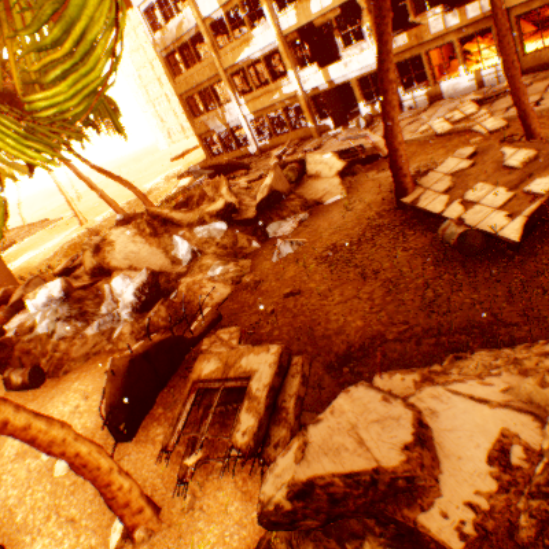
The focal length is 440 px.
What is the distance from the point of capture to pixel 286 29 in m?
22.6

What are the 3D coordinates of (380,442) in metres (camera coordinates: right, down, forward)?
(0.98, 1.58, 4.36)

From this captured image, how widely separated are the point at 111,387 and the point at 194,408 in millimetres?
1332

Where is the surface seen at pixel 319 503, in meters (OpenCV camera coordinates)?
(0.36, 1.98, 3.97)

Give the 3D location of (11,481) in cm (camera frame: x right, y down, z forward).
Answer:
(-428, 333, 687)

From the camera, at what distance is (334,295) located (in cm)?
903

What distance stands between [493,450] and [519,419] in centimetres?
49

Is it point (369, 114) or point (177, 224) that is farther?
point (369, 114)

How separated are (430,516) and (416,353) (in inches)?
131

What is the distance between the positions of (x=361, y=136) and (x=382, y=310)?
9.47 meters

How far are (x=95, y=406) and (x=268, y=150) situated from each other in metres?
23.2

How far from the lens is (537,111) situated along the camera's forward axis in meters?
13.9

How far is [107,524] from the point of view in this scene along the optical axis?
5655 mm

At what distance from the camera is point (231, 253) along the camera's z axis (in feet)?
40.5

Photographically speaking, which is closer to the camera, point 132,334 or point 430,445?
point 430,445

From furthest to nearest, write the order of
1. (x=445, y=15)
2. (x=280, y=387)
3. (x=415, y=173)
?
(x=445, y=15)
(x=415, y=173)
(x=280, y=387)

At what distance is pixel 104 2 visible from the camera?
5.83 ft

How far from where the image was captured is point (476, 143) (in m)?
13.8

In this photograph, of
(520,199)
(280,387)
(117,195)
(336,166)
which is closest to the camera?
(280,387)

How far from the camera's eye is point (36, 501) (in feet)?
20.8

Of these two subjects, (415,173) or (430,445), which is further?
(415,173)

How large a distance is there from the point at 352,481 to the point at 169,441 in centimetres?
319

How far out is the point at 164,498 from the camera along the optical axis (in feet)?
19.1
